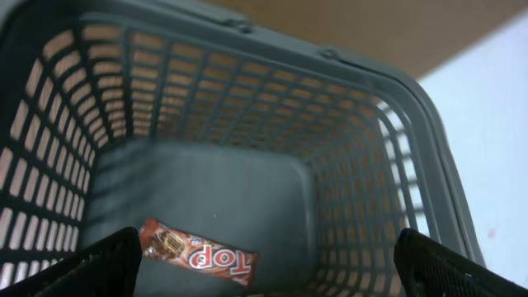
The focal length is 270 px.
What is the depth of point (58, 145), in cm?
26.8
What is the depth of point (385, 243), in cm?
35.6
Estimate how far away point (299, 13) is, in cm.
39.8
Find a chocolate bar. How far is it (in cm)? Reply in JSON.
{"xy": [171, 246], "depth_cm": 36.7}
